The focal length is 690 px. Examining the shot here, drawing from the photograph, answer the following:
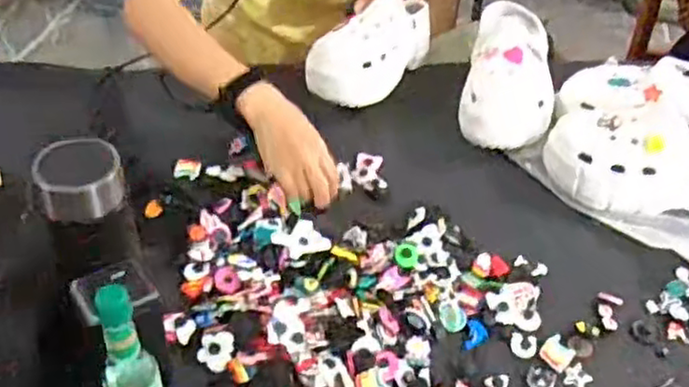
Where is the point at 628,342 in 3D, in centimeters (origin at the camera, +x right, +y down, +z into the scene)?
(28.3, 14.9, 67.8)

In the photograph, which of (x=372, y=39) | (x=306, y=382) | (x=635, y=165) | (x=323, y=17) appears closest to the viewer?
(x=306, y=382)

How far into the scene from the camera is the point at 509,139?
0.830 m

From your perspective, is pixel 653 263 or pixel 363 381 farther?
pixel 653 263

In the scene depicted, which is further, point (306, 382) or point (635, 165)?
point (635, 165)

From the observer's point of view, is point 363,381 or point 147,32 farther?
point 147,32

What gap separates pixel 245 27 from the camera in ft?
3.663

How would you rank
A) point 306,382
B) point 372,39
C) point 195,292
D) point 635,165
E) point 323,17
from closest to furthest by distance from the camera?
point 306,382 < point 195,292 < point 635,165 < point 372,39 < point 323,17

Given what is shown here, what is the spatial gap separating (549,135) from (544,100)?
4.4 cm

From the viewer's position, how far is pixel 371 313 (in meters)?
0.660

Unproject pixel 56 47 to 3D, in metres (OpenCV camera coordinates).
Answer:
(-0.944, -0.481, 2.302)

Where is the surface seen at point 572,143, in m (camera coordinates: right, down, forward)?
(0.270, -0.060, 0.809)

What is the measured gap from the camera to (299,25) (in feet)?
3.584

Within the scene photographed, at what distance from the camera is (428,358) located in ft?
2.111

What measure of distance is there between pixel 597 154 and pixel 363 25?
1.096 feet

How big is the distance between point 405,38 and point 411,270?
35.4 cm

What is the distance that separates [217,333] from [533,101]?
0.465m

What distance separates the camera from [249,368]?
0.619 metres

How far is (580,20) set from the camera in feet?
8.686

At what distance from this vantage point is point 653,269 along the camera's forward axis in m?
0.731

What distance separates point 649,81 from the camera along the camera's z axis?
85.4 cm

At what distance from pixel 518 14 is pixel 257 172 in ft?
1.396

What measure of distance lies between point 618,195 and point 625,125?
8.0 cm
